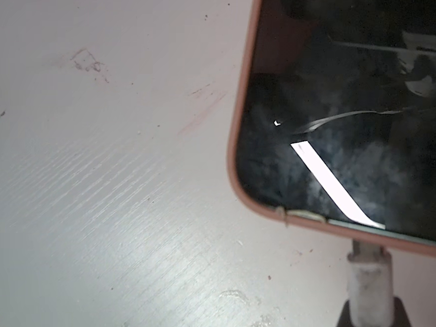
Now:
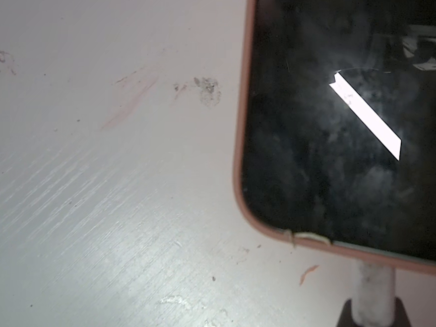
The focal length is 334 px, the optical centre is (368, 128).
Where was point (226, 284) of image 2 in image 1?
[280, 283]
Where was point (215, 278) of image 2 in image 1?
[270, 277]
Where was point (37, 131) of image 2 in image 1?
[124, 133]
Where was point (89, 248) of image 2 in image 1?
[162, 241]
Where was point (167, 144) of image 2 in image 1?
hidden
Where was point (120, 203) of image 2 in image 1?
[191, 202]
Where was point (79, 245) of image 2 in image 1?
[154, 237]
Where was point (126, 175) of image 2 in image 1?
[197, 178]
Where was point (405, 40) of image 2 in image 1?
moved
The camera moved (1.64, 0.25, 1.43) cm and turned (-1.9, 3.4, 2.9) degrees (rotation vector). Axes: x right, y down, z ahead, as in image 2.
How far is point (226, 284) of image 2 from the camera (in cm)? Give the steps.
In image 1: (280, 283)
Lens distortion: small, but non-square pixels can throw off triangulation
Estimated depth ≈ 16.7 cm
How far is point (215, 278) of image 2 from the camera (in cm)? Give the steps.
In image 1: (270, 277)
Lens distortion: small, but non-square pixels can throw off triangulation
Estimated depth ≈ 16.7 cm
